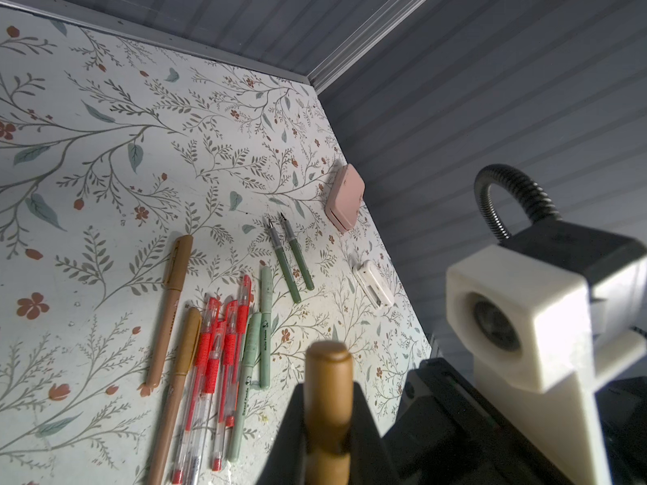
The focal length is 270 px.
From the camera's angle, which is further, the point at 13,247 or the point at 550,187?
the point at 550,187

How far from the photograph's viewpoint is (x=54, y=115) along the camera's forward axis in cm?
23.9

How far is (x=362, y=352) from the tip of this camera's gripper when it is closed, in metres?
0.413

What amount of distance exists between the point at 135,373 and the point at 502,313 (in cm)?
27.0

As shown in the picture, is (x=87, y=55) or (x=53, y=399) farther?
(x=87, y=55)

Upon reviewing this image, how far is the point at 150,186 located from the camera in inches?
11.22

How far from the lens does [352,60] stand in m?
0.656

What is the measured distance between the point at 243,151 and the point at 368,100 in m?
0.405

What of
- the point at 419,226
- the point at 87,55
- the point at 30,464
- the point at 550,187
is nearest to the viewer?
the point at 30,464

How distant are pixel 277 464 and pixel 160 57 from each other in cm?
43.4

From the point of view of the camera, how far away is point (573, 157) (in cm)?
52.0

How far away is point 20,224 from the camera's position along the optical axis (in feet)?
0.664

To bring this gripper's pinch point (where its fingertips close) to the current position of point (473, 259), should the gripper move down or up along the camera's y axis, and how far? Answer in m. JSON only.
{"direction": "up", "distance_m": 0.046}

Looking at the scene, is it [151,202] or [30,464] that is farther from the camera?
[151,202]

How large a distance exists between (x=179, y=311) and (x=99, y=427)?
96mm

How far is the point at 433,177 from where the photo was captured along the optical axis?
652 mm

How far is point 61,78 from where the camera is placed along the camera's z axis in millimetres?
252

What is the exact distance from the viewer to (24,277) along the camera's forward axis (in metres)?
0.196

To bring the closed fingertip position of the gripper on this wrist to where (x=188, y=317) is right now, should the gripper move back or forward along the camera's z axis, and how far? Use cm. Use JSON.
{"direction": "forward", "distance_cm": 17.0}

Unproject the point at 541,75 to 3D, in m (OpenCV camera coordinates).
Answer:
(0.410, -0.295, 0.509)

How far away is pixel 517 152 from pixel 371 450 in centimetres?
66.8

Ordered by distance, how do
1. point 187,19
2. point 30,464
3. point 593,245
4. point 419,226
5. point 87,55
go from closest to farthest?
point 593,245 → point 30,464 → point 87,55 → point 187,19 → point 419,226

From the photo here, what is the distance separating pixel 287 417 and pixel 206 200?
30.3 centimetres

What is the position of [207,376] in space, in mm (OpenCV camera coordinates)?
(-112, 122, 264)

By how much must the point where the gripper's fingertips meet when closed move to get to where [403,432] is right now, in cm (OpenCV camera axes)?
(3.1, 1.9, 1.1)

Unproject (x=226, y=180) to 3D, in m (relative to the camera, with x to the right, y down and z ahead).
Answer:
(-0.131, -0.079, 0.366)

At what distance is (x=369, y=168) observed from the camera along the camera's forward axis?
721 mm
